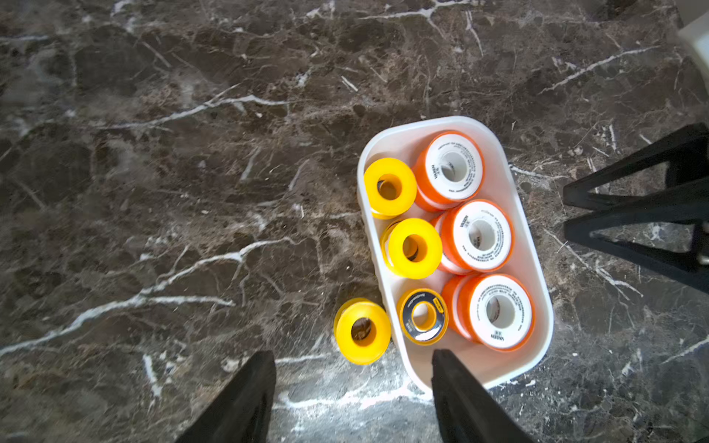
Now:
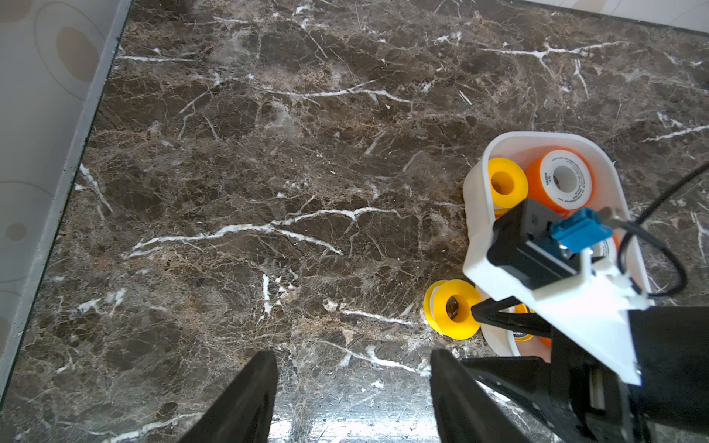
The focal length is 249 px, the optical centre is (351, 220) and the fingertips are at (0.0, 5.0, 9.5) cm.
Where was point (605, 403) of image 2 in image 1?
out of view
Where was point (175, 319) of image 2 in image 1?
[43, 440]
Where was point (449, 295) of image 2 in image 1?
[353, 321]
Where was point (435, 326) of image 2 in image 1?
[345, 354]
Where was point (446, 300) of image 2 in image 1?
[350, 327]
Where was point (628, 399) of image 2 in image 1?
out of view
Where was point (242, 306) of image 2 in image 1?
[124, 398]
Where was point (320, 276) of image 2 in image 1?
[213, 336]
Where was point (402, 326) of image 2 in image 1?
[314, 361]
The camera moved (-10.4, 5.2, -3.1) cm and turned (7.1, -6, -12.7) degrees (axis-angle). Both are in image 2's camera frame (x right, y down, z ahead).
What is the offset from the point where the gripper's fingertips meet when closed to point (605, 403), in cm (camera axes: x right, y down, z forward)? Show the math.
Same point in image 1: out of view, so can't triangulate
Depth ≈ 13.0 cm
Right of the camera ≈ 13.3 cm
Down from the camera ≈ 9.0 cm
From the fingertips = (right, down, depth) - fingertips = (13.3, 9.0, 13.0) - (0.0, 5.0, 9.5) = (13.3, 4.0, 3.5) cm
Between the fingers? no
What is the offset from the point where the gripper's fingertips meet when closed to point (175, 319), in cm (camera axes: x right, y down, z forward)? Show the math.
Same point in image 1: (43, 440)
Lens distortion: small
With the camera's turn undone = (43, 440) rotated by (-7.1, 6, 12.7) degrees = (36, 395)
Disparity in x = 36 - 175 = -139 px
Pixels from centre = 36 - 351 = -315 px
Depth = (focal length · move right - pixels from centre · move ahead) / disparity = (249 · (-10.4) - (-315) · (-3.1)) / (-139) = (-2589.6 - 976.5) / (-139) = -3566.1 / (-139) = 25.7 cm
Right of the camera ≈ -18.2 cm
Down from the camera ≈ 9.6 cm
From the fingertips = (right, down, depth) - fingertips = (-18.2, 9.6, 25.7) - (0.0, 5.0, 9.5) = (-18.2, 4.6, 16.2) cm
Between the fingers? no
